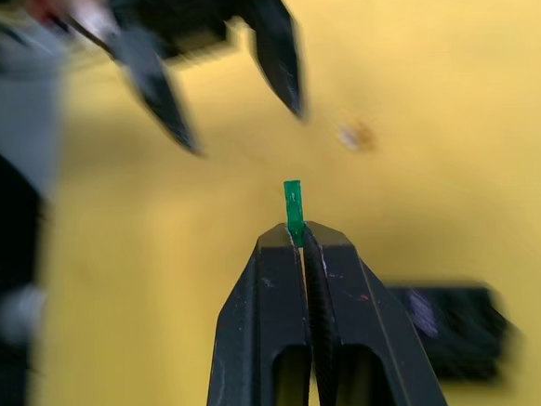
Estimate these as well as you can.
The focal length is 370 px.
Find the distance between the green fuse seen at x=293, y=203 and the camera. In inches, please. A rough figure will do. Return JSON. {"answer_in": 4}
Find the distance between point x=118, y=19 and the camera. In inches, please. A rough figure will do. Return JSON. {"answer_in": 6}
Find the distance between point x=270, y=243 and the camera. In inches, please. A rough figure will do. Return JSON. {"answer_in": 3}
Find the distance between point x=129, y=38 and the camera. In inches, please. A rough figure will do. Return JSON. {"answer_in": 6}
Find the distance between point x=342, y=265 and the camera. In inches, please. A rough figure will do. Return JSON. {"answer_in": 3}
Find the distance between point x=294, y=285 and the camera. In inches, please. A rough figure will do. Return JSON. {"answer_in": 3}
